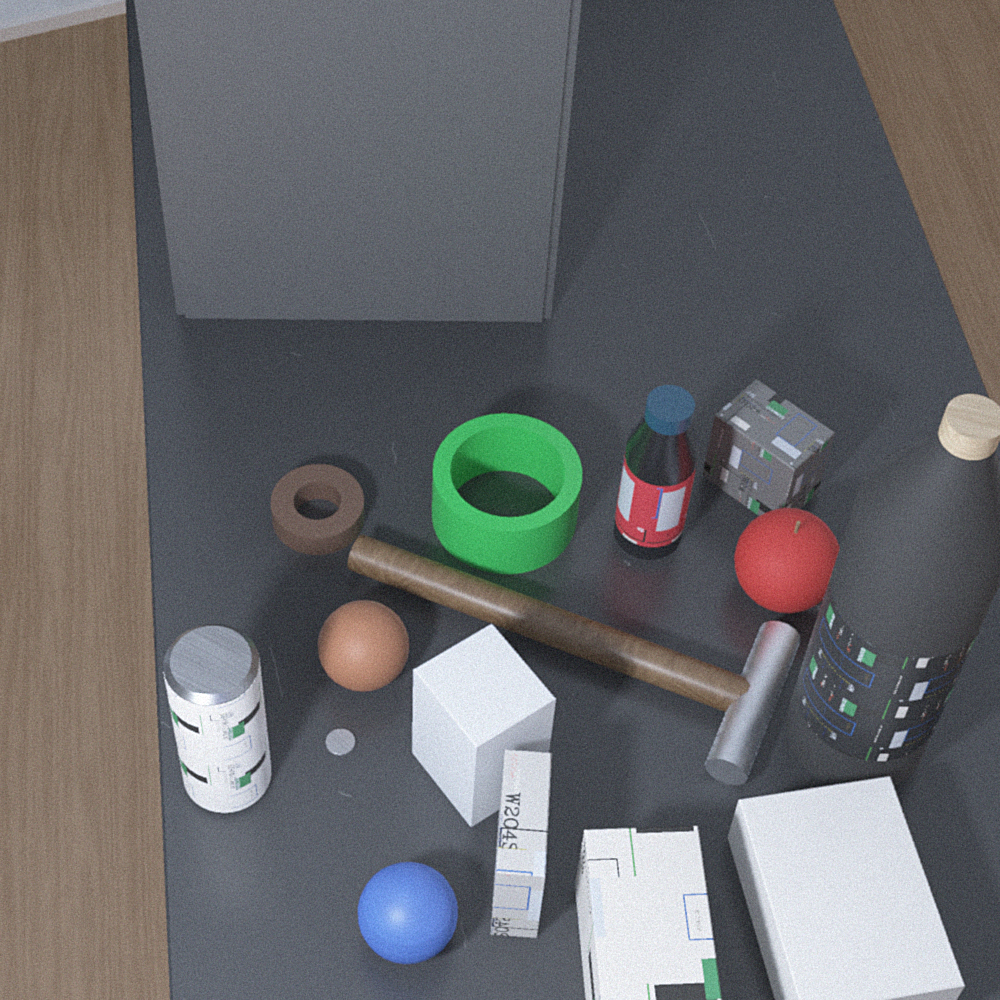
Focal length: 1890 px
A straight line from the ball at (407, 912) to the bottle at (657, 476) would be 322 millimeters long.
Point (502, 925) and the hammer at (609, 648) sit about 197 millimeters from each other.
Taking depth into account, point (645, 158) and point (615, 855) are 651 millimeters apart.
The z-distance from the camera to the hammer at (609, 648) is 1195 millimeters.
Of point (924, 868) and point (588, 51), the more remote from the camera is point (588, 51).
